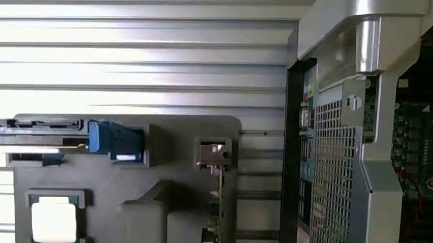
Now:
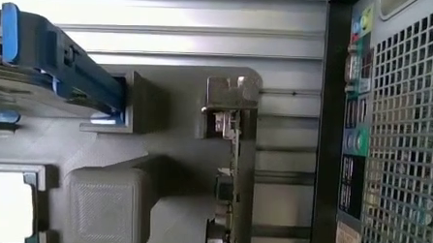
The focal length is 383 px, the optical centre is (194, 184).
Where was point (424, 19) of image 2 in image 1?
[335, 102]
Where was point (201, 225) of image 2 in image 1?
[199, 231]
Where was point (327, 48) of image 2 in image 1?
[287, 103]
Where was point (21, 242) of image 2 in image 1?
out of view
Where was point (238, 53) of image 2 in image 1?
[223, 104]
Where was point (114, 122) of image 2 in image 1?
[134, 158]
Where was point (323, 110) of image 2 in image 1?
[285, 146]
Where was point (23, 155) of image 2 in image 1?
[67, 182]
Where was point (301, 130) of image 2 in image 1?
[271, 159]
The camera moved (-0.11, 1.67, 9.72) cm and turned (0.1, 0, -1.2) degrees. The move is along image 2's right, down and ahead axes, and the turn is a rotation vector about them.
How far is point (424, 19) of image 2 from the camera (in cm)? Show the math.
Same point in image 1: (335, 102)
Lens distortion: small
With the camera's turn undone = (335, 102) rotated by (-0.1, 0, 1.2) degrees = (337, 106)
Disparity in x = 337 - 424 = -87 px
Pixels from centre = 337 - 194 = 143 px
Depth = (focal length * move right - pixels from centre * move ahead) / disparity = (383 * (-0.11) - 143 * 9.72) / (-87) = (-42.13 - 1389.96) / (-87) = -1432.09 / (-87) = 16.5 cm
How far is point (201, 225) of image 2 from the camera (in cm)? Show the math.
Same point in image 1: (199, 231)
Lens distortion: small
With the camera's turn undone = (199, 231) rotated by (-0.1, 0, 1.2) degrees = (198, 232)
Disparity in y = 232 - 225 = 7 px, too small to triangulate
Depth by eye ≈ 27.5 cm
